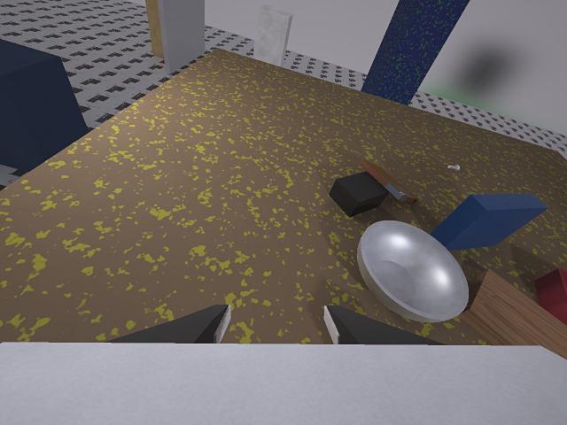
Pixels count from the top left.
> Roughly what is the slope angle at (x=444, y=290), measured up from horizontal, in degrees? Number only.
54
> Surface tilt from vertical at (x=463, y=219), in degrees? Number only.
0
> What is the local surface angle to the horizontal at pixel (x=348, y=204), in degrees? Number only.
90
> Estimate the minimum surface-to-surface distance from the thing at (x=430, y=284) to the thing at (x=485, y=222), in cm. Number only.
4.3
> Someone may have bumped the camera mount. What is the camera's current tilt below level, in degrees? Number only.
46
